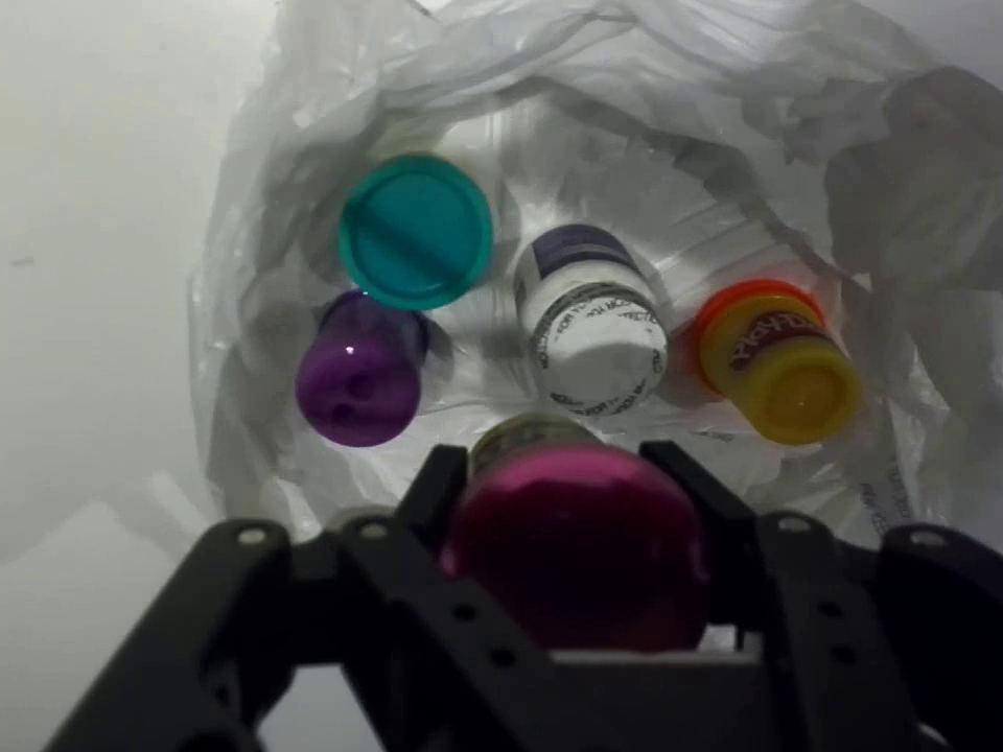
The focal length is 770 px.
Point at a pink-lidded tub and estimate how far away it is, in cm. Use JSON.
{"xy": [577, 547], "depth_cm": 13.8}
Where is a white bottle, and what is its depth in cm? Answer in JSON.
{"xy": [592, 330], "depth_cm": 22.9}
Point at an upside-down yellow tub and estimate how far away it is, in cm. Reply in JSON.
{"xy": [782, 361], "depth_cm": 26.1}
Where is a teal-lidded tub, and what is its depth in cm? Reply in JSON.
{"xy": [419, 229], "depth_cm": 25.1}
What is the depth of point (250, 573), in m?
0.110
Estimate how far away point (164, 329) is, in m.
0.334
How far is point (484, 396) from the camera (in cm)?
32.7
